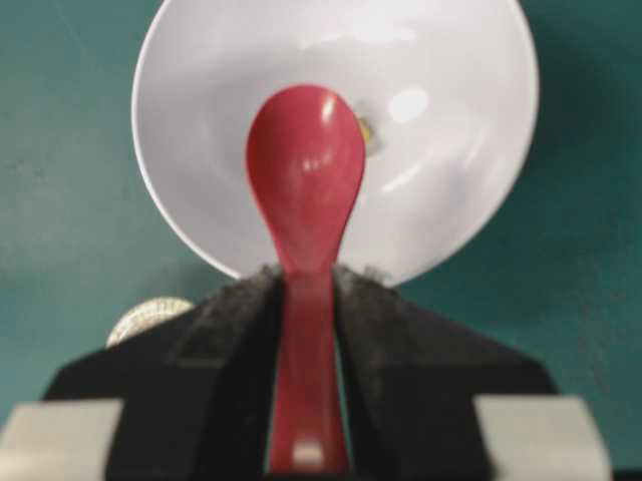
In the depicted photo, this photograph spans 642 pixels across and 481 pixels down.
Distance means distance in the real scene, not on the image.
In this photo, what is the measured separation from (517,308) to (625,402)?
5.7 centimetres

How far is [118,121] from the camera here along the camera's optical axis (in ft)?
1.019

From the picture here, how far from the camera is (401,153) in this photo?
10.57 inches

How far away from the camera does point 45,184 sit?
318 millimetres

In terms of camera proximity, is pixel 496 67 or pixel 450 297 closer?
pixel 496 67

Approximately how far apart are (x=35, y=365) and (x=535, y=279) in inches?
9.41

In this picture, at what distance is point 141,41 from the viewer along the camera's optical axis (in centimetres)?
30.8

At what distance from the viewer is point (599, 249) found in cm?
26.8

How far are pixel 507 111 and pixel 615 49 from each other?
0.248ft

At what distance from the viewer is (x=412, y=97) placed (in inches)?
10.58

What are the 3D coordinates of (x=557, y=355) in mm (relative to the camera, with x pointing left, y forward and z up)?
(-101, 273, -44)

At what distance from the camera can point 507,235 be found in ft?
0.906

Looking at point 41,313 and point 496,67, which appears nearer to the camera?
point 496,67

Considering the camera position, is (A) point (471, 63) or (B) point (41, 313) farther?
(B) point (41, 313)

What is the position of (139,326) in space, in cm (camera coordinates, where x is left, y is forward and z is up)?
(7.7, 28.4, -3.3)

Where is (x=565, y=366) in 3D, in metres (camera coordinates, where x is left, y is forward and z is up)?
(-0.104, 0.272, -0.049)

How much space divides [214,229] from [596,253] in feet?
0.512

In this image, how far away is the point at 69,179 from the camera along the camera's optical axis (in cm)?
31.6

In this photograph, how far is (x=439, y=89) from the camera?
261mm

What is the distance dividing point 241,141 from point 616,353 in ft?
0.597
